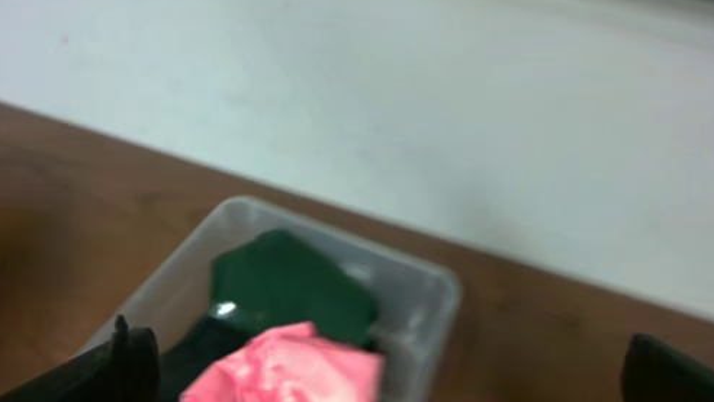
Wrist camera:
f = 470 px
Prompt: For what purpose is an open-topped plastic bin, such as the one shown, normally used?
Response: Storing or carrying items

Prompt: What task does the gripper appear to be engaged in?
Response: The gripper appears to be handling soft, fabric-like items in a plastic bin.

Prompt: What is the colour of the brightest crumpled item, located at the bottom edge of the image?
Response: The crumpled item is pink.

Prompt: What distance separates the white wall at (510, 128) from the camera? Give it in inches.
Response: approx. 21.6in

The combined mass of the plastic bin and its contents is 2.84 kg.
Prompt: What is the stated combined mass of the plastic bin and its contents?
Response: The combined mass is stated to be 2.84 kg.

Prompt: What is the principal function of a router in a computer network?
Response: A router forwards data packets between different networks.

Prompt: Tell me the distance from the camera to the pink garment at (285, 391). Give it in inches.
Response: approx. 15.7in

